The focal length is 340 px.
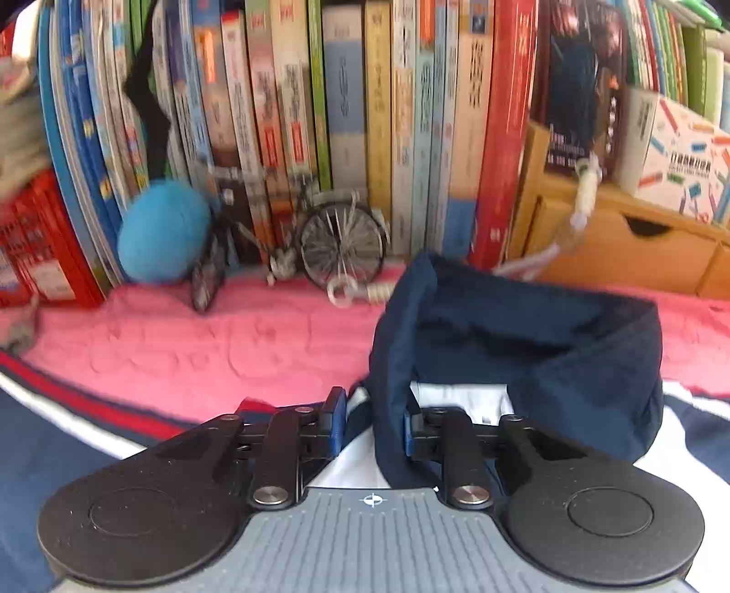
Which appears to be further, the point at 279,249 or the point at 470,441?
the point at 279,249

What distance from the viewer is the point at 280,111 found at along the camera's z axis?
0.200 m

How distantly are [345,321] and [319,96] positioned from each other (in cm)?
15.8

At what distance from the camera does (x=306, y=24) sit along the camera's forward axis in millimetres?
160

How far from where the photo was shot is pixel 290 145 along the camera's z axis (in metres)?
0.218

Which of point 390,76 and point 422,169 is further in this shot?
point 422,169

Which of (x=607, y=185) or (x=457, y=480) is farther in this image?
(x=607, y=185)

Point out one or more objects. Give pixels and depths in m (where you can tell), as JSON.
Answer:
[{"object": "pink cloth", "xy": [205, 347], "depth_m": 0.211}, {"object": "blue ball", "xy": [161, 230], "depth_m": 0.188}, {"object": "hood", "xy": [547, 347]}, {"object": "model bicycle", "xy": [337, 241], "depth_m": 0.243}]

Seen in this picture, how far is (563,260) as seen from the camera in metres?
0.231

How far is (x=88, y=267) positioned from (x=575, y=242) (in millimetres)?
393

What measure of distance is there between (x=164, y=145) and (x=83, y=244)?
4.91 inches

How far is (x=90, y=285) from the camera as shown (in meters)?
0.229

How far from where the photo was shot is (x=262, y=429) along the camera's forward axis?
8.6 centimetres

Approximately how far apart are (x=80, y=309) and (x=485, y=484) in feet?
1.147

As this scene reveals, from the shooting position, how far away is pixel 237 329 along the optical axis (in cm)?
22.1

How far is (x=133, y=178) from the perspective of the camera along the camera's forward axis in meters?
0.191

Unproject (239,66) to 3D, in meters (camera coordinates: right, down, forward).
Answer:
(-0.090, -0.167, 0.171)

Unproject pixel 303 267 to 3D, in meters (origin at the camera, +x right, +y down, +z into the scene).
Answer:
(-0.051, -0.035, 0.244)
